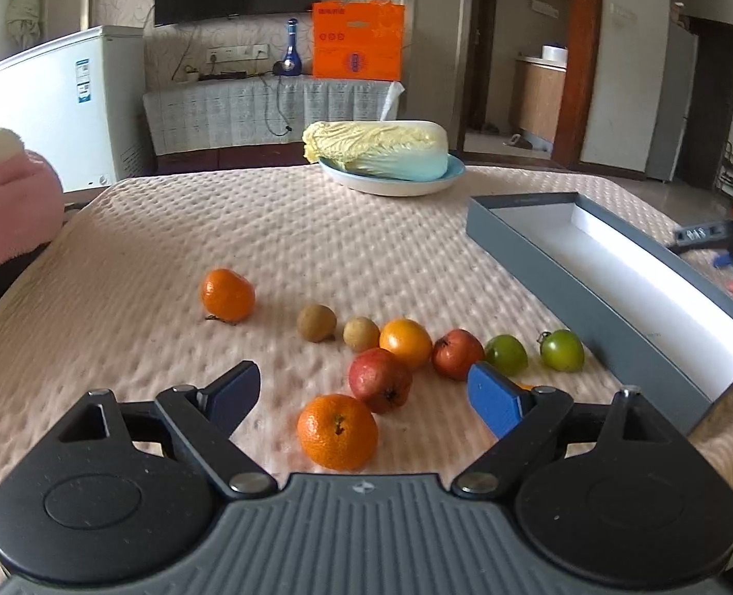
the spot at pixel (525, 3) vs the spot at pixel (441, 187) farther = spot at pixel (525, 3)
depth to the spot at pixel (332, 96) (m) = 1.576
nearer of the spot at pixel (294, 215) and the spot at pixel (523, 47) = spot at pixel (294, 215)
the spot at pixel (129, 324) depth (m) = 0.253
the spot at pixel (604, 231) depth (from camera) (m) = 0.395
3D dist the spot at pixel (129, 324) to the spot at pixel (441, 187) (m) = 0.386
